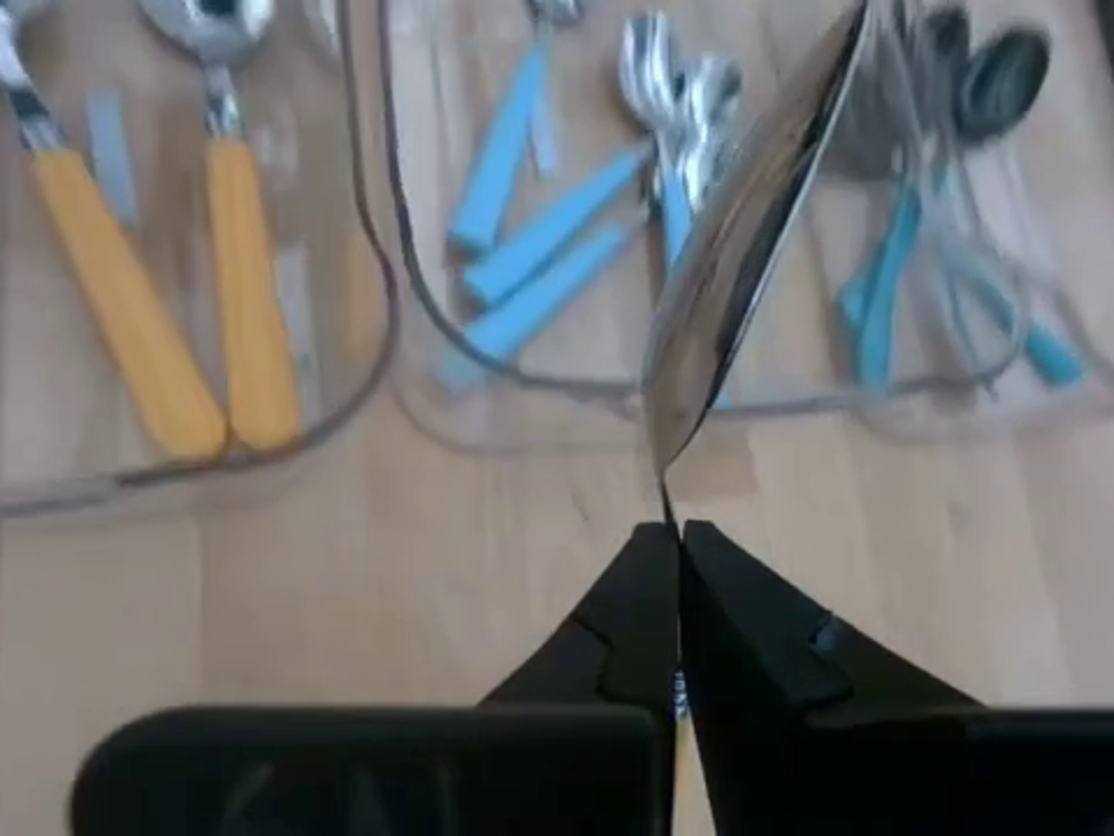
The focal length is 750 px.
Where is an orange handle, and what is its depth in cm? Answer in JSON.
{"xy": [184, 421], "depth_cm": 20.6}
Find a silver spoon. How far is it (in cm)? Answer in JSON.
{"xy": [256, 358], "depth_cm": 21.9}
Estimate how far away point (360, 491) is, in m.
0.229
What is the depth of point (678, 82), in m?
0.298
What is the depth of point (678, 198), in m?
0.284
